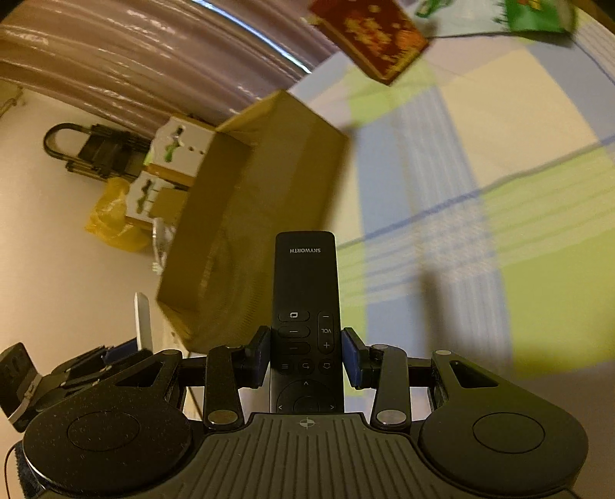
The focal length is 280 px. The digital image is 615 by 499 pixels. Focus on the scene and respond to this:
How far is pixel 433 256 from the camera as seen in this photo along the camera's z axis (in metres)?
0.252

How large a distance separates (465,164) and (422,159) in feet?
0.179

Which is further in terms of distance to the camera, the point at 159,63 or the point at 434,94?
the point at 159,63

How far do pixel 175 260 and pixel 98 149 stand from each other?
1719 millimetres

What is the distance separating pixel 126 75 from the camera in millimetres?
1145

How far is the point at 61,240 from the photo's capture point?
3.843 ft

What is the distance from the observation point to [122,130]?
156.7 centimetres

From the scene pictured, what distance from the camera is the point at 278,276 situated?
155mm

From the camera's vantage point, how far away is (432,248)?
255 millimetres

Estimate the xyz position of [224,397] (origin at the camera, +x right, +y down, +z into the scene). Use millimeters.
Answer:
(-20, 32, 64)

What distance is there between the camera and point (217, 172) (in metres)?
0.481

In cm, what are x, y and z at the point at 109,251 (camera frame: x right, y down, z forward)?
(-115.2, -8.6, 139.2)

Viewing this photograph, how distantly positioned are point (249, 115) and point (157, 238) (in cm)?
91.6

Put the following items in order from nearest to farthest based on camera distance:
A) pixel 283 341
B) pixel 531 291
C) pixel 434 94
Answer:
pixel 283 341
pixel 531 291
pixel 434 94

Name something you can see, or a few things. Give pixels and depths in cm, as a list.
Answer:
- black remote (306, 307): 14.5 cm
- cardboard box (261, 215): 32.2 cm

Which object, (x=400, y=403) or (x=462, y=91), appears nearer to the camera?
(x=400, y=403)

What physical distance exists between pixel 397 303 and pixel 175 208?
119.0 cm

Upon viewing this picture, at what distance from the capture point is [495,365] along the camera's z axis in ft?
0.597
